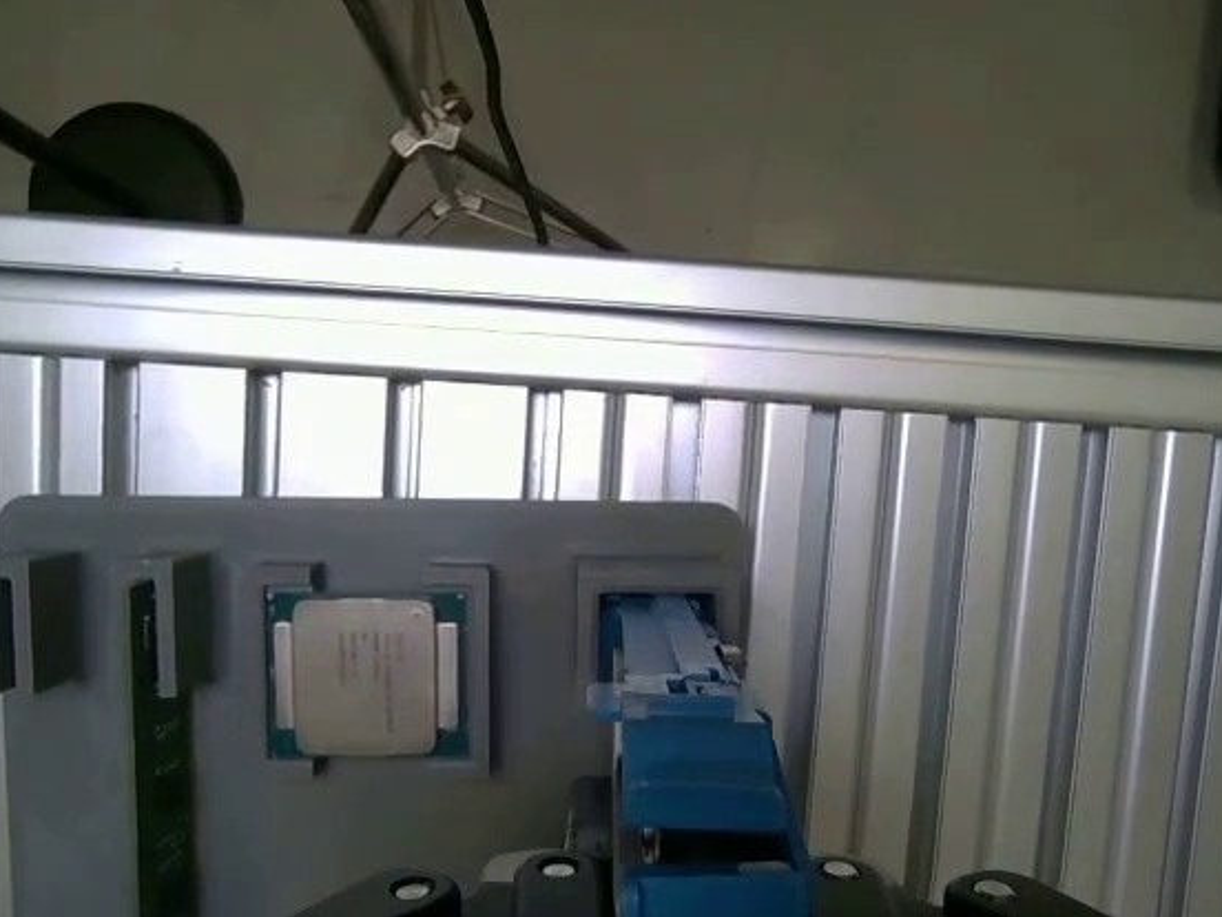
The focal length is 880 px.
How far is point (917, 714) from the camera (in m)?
0.253
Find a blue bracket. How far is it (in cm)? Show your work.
Location: (711, 853)
Edge pixels: (617, 824), (786, 801)
Size in the image = sqrt((786 - 617)^2 + (824 - 801)^2) = 171 px
True size: about 2.2 cm
Distance from the camera = focal length * true size / size in the image = 880 * 2.2 / 171 = 11.3 cm
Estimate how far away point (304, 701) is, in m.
0.229
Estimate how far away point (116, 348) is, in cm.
23.9
